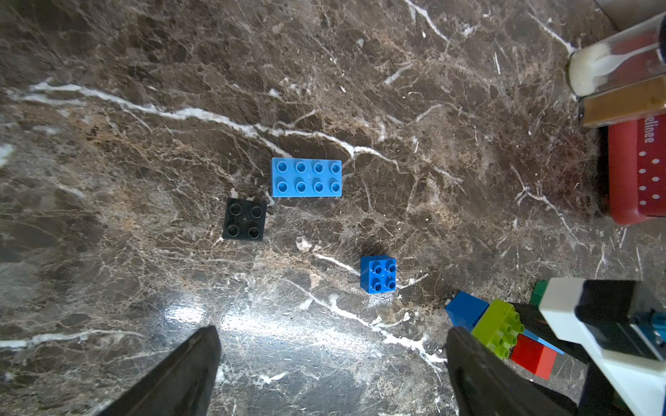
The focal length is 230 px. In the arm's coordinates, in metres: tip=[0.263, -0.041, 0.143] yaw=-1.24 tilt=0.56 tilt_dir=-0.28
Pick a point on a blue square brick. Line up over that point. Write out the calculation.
Blue square brick: pixel (466, 309)
Where the gripper would land: (281, 261)
Gap right in the image ≈ 0.212 m
Gap up in the image ≈ -0.066 m
Image right, in the arm's axes = (cos(yaw), sin(yaw)) = (cos(-1.24), sin(-1.24)) = (0.325, -0.946)
Image up, in the arm's axes = (-sin(yaw), cos(yaw)) = (0.946, 0.325)
Move = gap right · image right + gap up · image up = 0.212 · (0.325, -0.946) + (-0.066) · (0.946, 0.325) = (0.006, -0.222) m
New position = tip + move = (0.263, -0.041) + (0.006, -0.222) = (0.269, -0.263) m
Length of the move = √(0.006² + (-0.222)²) = 0.222 m
Already lined up (within 0.02 m)? 0.222 ≥ 0.02, so no
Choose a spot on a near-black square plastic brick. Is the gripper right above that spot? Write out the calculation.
Near-black square plastic brick: pixel (246, 213)
Where the gripper would land: (281, 261)
Gap right in the image ≈ -0.031 m
Gap up in the image ≈ 0.046 m
Image right, in the arm's axes = (cos(yaw), sin(yaw)) = (cos(-1.24), sin(-1.24)) = (0.325, -0.946)
Image up, in the arm's axes = (-sin(yaw), cos(yaw)) = (0.946, 0.325)
Move = gap right · image right + gap up · image up = -0.031 · (0.325, -0.946) + 0.046 · (0.946, 0.325) = (0.033, 0.044) m
New position = tip + move = (0.263, -0.041) + (0.033, 0.044) = (0.296, 0.003) m
Length of the move = √(0.033² + 0.044²) = 0.055 m
Lined up (within 0.02 m)? 0.055 ≥ 0.02, so no
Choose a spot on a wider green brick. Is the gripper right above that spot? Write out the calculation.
Wider green brick: pixel (498, 328)
Where the gripper would land: (281, 261)
Gap right in the image ≈ 0.207 m
Gap up in the image ≈ -0.067 m
Image right, in the arm's axes = (cos(yaw), sin(yaw)) = (cos(-1.24), sin(-1.24)) = (0.325, -0.946)
Image up, in the arm's axes = (-sin(yaw), cos(yaw)) = (0.946, 0.325)
Move = gap right · image right + gap up · image up = 0.207 · (0.325, -0.946) + (-0.067) · (0.946, 0.325) = (0.004, -0.218) m
New position = tip + move = (0.263, -0.041) + (0.004, -0.218) = (0.267, -0.259) m
Length of the move = √(0.004² + (-0.218)²) = 0.218 m
Lined up (within 0.02 m)? 0.218 ≥ 0.02, so no
